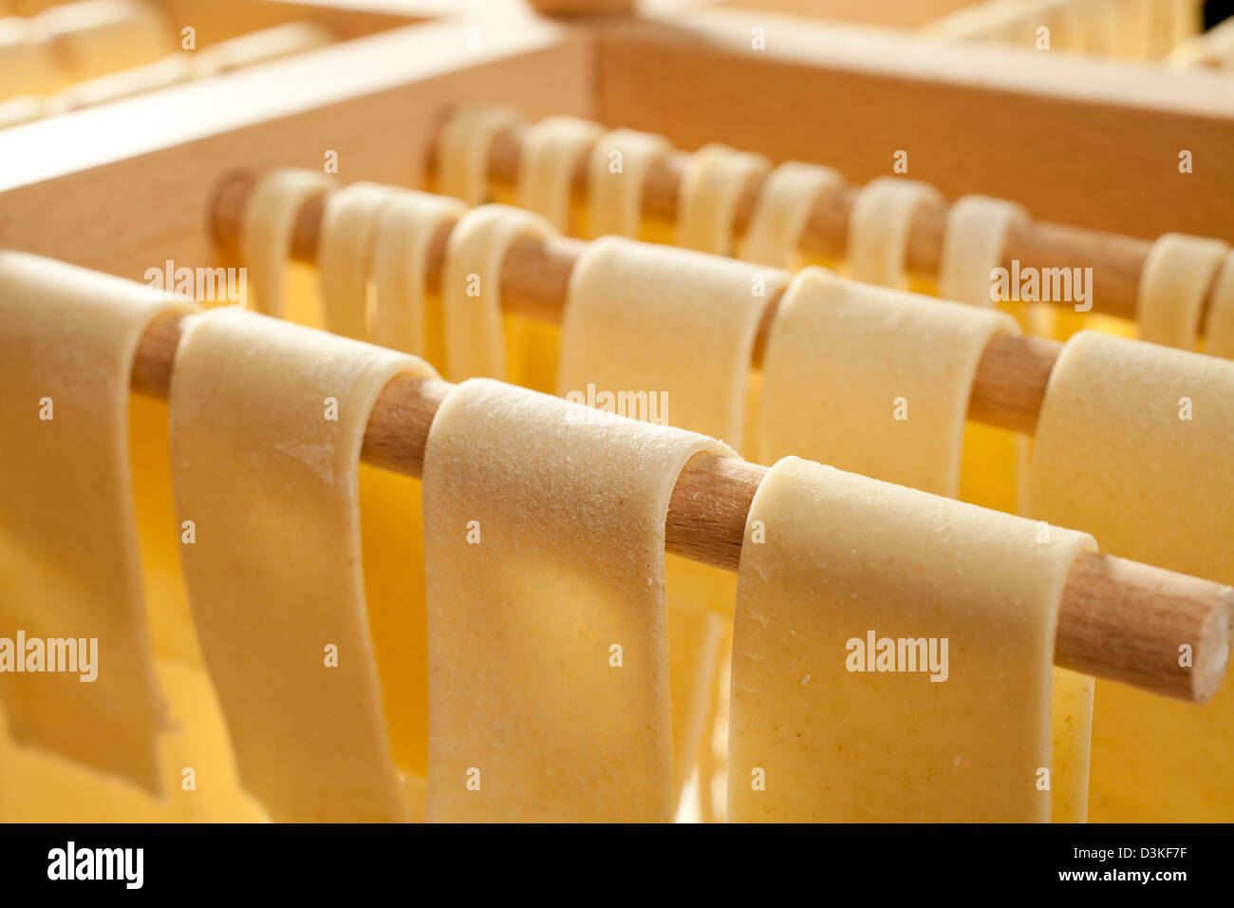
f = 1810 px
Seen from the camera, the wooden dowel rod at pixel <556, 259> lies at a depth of 36.2 centimeters.
